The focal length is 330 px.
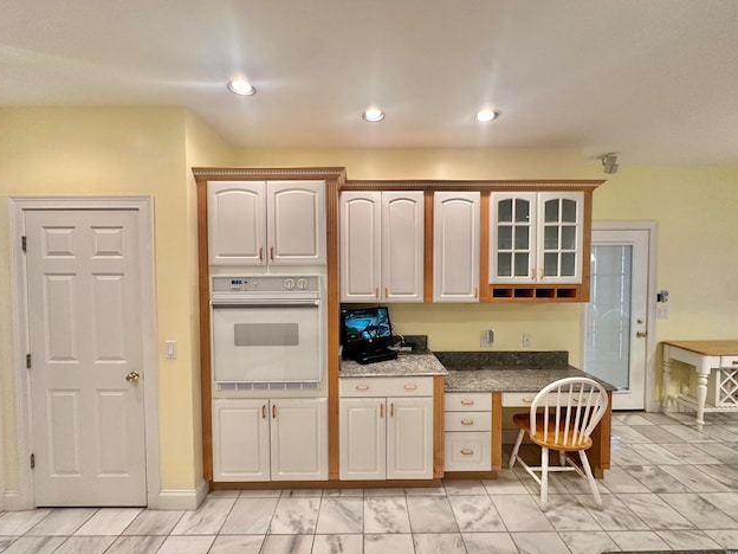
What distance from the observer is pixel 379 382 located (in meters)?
2.42

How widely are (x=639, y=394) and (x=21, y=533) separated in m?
5.31

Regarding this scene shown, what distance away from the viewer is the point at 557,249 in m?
2.71

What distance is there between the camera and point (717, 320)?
3.56 m

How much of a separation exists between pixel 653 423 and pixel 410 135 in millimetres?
3744

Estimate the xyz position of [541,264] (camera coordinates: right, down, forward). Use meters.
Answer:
(1.39, -0.10, 2.71)

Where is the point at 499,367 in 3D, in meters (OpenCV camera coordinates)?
(1.16, 0.81, 3.00)

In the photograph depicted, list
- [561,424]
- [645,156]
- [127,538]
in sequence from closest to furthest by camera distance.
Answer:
1. [127,538]
2. [561,424]
3. [645,156]

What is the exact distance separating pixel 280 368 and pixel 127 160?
67.5 inches

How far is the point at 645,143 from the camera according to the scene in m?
2.83

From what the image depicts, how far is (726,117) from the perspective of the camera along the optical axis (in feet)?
7.68

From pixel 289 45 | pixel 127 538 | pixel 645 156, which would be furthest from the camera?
pixel 645 156

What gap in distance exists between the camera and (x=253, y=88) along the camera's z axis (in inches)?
77.3

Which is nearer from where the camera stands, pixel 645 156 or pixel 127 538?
pixel 127 538

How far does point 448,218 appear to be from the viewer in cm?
268

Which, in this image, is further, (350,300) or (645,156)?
(645,156)

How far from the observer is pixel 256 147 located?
2.94 meters

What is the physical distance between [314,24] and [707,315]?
4.61 meters

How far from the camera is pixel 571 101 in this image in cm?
211

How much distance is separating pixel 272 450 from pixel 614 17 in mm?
3052

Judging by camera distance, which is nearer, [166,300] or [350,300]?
[166,300]

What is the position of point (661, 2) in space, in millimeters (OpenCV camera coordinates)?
(1161, -1087, 1327)

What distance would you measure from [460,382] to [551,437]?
0.68 metres
